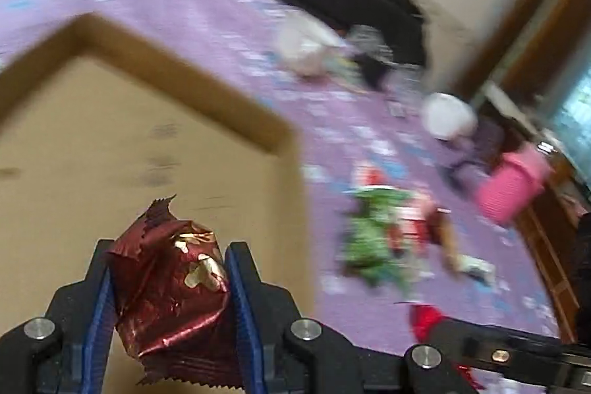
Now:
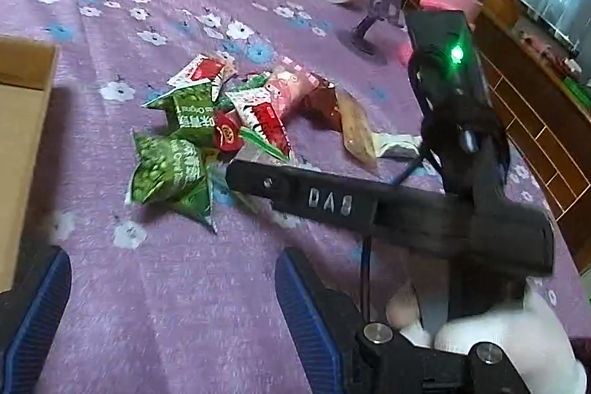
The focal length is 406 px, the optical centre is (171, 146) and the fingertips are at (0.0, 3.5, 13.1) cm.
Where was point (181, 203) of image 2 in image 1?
[367, 271]
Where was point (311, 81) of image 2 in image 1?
[434, 205]
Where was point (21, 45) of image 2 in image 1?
[270, 115]
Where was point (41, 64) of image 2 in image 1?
[279, 135]
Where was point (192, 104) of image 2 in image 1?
[379, 204]
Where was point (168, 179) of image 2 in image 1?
[369, 254]
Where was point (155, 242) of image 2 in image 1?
[354, 293]
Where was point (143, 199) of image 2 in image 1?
[346, 261]
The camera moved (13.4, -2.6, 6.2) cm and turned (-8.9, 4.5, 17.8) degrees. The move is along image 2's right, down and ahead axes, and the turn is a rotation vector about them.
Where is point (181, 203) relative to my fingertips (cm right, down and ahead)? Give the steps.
In image 1: (367, 271)
Lens distortion: too large to triangulate
Depth ~ 22.8 cm
Right of the camera = (x - centre x) * depth / focal length = (181 - 171) * 22.8 / 406 = 0.6 cm
Down from the camera = (y - centre y) * depth / focal length = (203 - 146) * 22.8 / 406 = 3.2 cm
From the fingertips = (right, down, depth) - fingertips = (0.6, 3.2, 22.8) - (0.0, 3.5, 13.1) = (0.6, -0.3, 9.7) cm
Between the fingers? no
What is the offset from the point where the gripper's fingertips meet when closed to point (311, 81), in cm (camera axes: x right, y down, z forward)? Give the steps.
In image 1: (434, 205)
Lens distortion: too large to triangulate
Depth ~ 32.8 cm
Right of the camera ~ 11.9 cm
Down from the camera ~ -5.5 cm
From the fingertips = (right, down, depth) - fingertips = (11.9, -5.5, 32.8) - (0.0, 3.5, 13.1) = (11.9, -9.0, 19.7) cm
Between the fingers? no
